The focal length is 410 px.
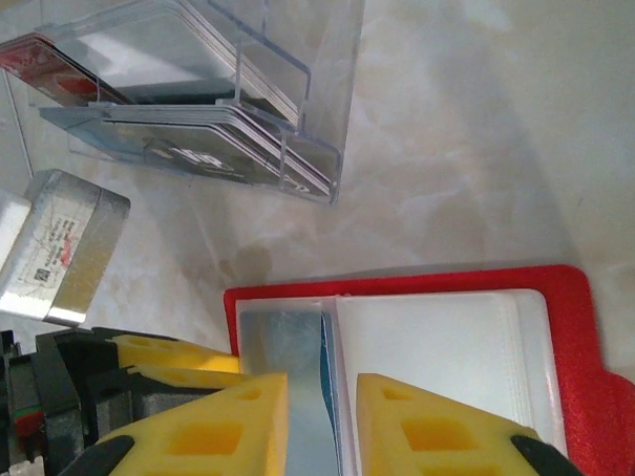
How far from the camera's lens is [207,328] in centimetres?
22.7

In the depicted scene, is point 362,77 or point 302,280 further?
point 302,280

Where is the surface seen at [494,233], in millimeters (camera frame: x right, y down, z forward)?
(54, -1, 125)

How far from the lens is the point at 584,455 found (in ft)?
0.362

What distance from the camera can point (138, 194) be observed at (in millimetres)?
271

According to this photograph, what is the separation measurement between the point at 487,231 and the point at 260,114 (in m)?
0.079

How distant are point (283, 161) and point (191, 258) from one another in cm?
11.7

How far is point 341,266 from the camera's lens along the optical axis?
0.164 metres

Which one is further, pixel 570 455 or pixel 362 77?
pixel 362 77

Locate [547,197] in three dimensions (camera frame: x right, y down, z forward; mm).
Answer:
(65, -11, 116)

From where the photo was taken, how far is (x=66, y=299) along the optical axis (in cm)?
12.9

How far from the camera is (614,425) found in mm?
106

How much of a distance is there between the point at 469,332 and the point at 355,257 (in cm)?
5.2

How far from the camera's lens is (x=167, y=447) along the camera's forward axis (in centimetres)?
6.2

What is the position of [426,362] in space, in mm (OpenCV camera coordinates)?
(36, 40, 134)

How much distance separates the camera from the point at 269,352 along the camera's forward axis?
0.181 meters

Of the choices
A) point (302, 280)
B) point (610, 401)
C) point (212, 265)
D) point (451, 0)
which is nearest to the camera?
point (610, 401)

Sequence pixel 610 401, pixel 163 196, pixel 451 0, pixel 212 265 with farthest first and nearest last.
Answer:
pixel 163 196
pixel 212 265
pixel 451 0
pixel 610 401

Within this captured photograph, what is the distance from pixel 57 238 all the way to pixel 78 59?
3.17 inches

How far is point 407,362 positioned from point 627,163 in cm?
8.5

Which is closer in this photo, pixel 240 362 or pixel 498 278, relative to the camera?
pixel 498 278

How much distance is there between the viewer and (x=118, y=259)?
0.294 m

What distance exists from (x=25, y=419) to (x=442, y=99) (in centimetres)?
15.5
